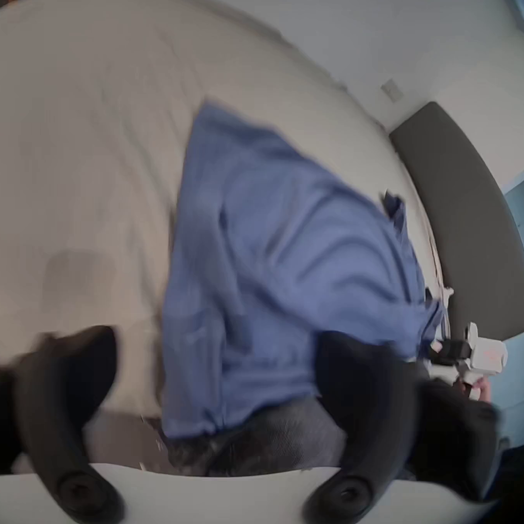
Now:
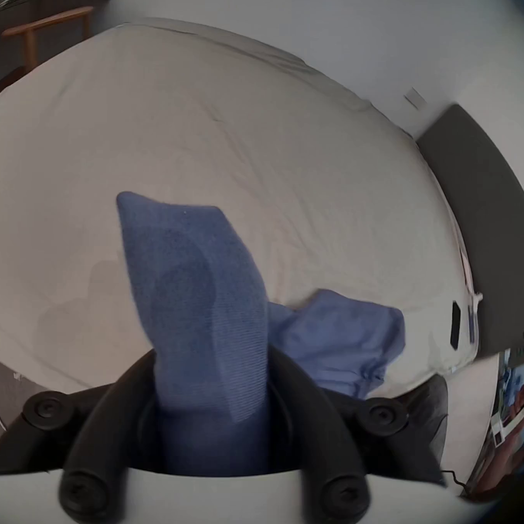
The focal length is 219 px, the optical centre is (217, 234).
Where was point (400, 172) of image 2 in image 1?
[370, 148]
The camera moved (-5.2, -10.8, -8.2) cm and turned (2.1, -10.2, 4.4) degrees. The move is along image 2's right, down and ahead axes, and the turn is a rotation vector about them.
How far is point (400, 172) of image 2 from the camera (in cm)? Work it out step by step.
Same point in image 1: (370, 148)
Lens distortion: too large to triangulate
Depth ≈ 63.7 cm
